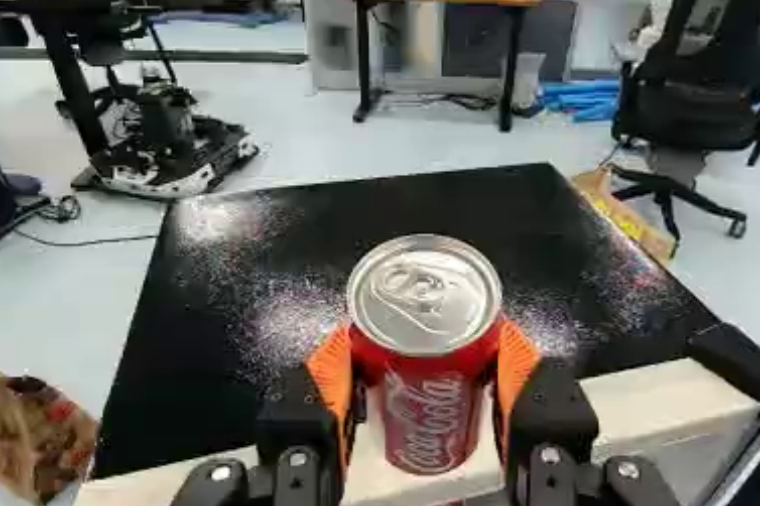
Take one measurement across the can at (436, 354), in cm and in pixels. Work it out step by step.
True size ≈ 4.8 cm
Opposite edges: (353, 354), (494, 354)
Size in the image = 494 - 353 = 141 px
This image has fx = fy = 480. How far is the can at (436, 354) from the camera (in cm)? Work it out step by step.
Depth = focal length × true size / size in the image = 480 × 4.8 / 141 = 16.3 cm
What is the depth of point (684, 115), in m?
1.745
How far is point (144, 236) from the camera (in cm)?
184.3
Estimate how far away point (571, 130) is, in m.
2.859
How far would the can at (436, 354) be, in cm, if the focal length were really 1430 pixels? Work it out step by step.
Depth = focal length × true size / size in the image = 1430 × 4.8 / 141 = 48.7 cm
